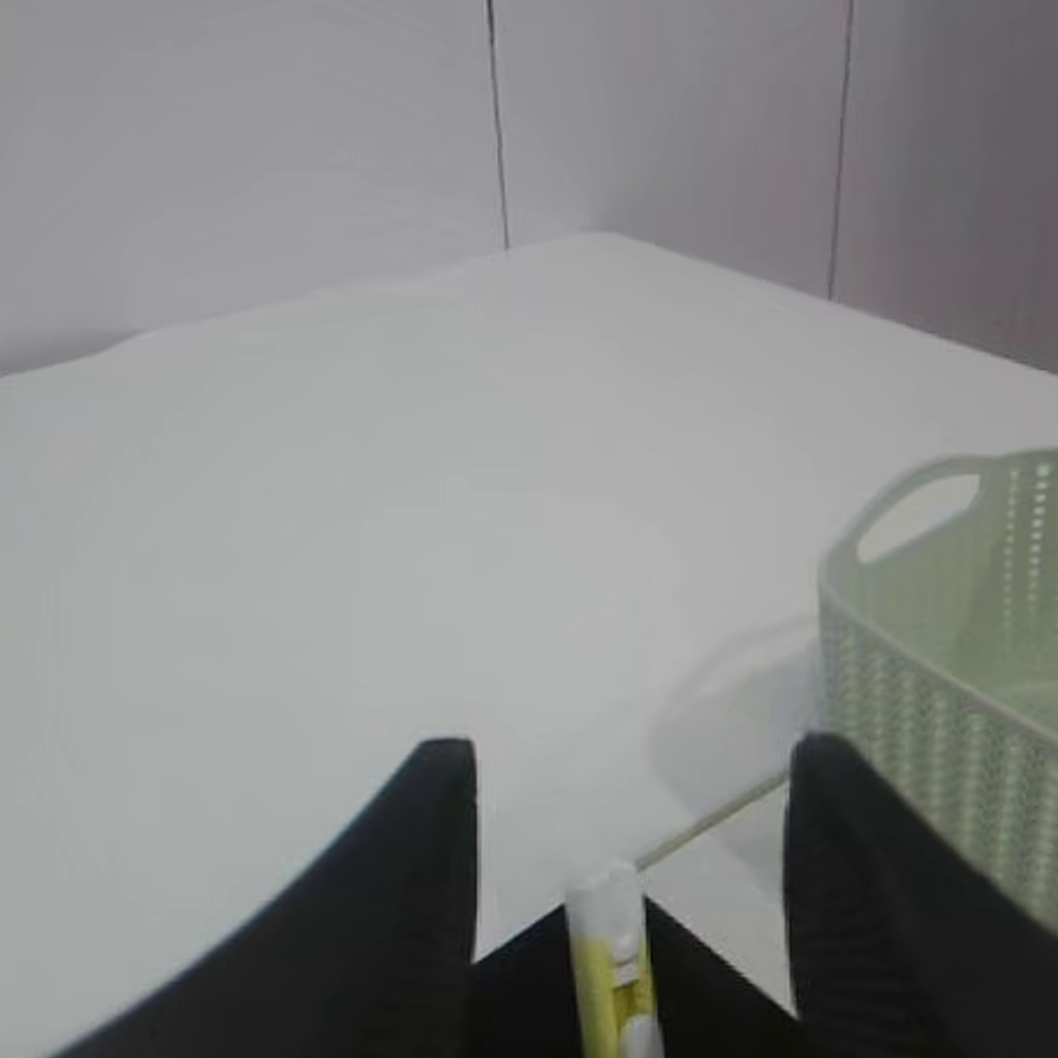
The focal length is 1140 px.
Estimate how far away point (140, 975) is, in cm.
32.8
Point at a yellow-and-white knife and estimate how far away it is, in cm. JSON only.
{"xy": [614, 998], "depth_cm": 21.1}
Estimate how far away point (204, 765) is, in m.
0.403
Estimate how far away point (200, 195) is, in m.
0.784
